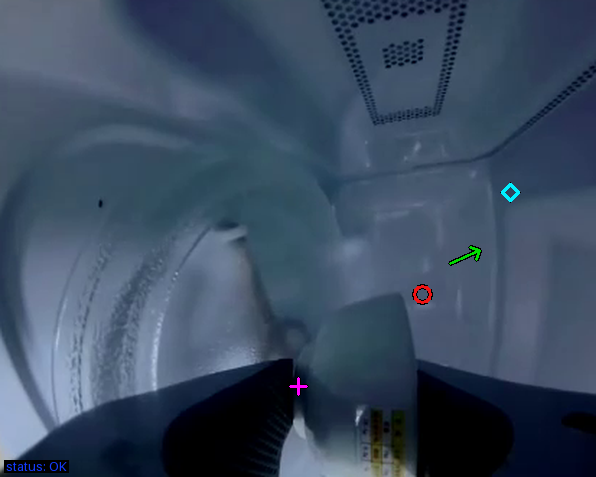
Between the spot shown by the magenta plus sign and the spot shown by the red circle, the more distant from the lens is the spot shown by the red circle.
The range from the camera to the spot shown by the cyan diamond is 15.0 cm.
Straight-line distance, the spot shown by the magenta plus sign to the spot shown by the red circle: 19.8 cm.
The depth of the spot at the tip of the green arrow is 18.2 cm.
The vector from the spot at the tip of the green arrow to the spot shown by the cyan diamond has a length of 6.8 cm.
